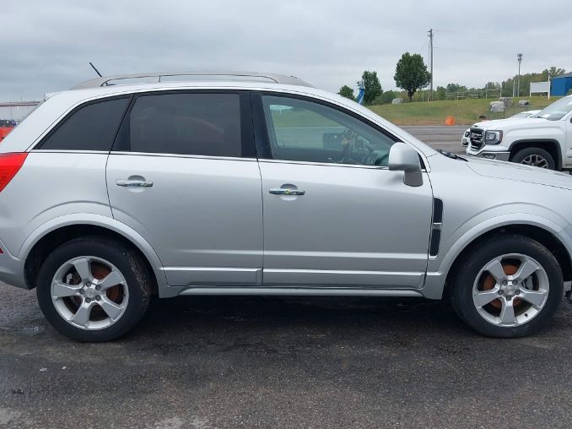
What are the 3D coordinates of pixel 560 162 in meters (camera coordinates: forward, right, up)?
(11.17, 5.08, 0.96)

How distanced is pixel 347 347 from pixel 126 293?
62.3 inches

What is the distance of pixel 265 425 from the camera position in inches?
126

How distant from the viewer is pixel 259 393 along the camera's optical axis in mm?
3548

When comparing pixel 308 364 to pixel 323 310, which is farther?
pixel 323 310

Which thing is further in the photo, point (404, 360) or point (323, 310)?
point (323, 310)

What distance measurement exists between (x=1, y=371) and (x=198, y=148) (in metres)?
1.96

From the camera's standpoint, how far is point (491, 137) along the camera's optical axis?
1123 centimetres

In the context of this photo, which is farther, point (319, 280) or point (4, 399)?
point (319, 280)

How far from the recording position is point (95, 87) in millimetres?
4535

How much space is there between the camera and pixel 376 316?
4.82m

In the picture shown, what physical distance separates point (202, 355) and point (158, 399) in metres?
0.64

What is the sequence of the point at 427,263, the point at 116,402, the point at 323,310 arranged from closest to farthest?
the point at 116,402
the point at 427,263
the point at 323,310

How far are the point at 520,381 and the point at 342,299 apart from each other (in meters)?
1.86

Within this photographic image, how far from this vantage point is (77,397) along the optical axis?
3552 mm

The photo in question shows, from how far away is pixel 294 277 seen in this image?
13.9 ft

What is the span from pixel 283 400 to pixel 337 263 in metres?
1.09

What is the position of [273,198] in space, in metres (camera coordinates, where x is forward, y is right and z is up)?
(4.09, -0.08, 0.11)

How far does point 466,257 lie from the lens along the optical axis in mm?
4235

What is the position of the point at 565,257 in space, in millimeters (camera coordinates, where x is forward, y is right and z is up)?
(4348, 2017, -307)

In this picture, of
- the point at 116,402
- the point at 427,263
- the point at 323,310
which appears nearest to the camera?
the point at 116,402

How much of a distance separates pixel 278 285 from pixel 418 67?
74602 mm

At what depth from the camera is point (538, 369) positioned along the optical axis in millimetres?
3819
